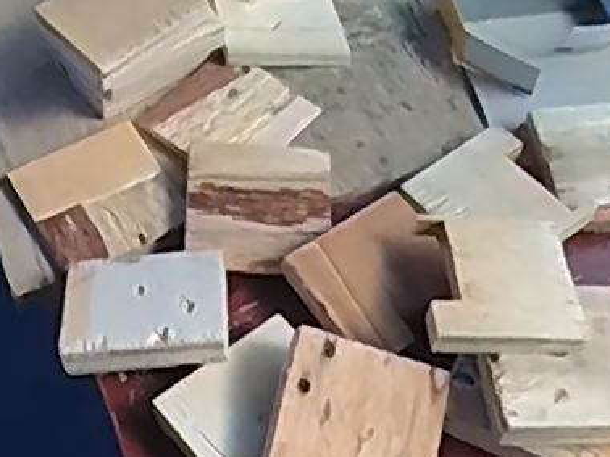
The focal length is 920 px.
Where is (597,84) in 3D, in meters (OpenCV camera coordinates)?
(0.207, -0.101, 0.668)

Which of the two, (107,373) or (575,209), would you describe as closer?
(107,373)

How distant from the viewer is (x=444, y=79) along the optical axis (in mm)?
665

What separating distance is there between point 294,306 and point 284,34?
0.22 metres

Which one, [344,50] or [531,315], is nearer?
[531,315]

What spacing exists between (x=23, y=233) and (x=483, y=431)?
29.5 centimetres

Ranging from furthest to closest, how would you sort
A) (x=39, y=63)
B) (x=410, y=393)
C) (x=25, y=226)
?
(x=39, y=63), (x=25, y=226), (x=410, y=393)

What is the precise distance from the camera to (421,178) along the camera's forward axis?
1.987ft

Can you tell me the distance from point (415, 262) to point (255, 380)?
0.12 meters

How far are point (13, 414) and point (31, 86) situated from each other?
767mm

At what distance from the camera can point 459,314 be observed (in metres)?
0.50

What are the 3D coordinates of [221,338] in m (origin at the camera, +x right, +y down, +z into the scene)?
(-0.045, 0.060, 0.499)

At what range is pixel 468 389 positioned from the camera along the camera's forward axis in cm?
51.5

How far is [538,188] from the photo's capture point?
23.39 inches

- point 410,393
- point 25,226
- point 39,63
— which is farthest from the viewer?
point 39,63

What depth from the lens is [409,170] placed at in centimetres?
62.1

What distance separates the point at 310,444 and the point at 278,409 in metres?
0.03

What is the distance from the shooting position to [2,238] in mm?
556

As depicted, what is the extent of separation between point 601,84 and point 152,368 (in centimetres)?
38.4

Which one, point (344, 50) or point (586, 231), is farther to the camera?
point (344, 50)

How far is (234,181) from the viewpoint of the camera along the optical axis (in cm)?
57.4

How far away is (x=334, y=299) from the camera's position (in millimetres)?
533

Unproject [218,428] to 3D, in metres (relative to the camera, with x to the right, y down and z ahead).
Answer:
(-0.047, 0.108, 0.490)
